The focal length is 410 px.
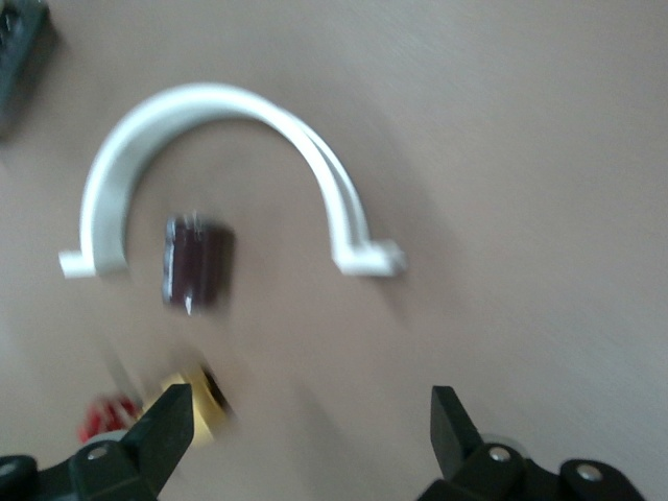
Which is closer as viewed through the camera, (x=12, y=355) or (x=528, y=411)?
(x=528, y=411)

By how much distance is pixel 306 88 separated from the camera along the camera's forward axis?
0.672ft

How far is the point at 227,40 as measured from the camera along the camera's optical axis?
0.703ft

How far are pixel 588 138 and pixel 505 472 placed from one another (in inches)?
5.61

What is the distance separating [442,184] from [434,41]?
65 millimetres

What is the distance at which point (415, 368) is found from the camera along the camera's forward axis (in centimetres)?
20.6

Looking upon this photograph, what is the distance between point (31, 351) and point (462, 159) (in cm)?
31.8

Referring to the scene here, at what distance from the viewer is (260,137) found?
0.708ft

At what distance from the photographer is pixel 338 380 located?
0.220m

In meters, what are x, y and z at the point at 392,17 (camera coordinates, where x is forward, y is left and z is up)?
(0.188, -0.026, 0.111)

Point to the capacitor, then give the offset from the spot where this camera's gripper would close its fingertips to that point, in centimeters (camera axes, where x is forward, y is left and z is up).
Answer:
(197, 260), offset (5.0, 6.4, 5.9)

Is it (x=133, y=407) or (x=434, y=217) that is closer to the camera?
(x=434, y=217)

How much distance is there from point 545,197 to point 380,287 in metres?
0.087

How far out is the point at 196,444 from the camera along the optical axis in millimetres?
254

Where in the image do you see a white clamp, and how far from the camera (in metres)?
[221,100], 0.196 metres

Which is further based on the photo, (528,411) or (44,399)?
(44,399)

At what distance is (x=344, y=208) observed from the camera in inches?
7.26

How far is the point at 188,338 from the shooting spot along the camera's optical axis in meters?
0.246

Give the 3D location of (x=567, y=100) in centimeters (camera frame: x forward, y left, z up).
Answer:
(17.2, -9.8, 6.6)
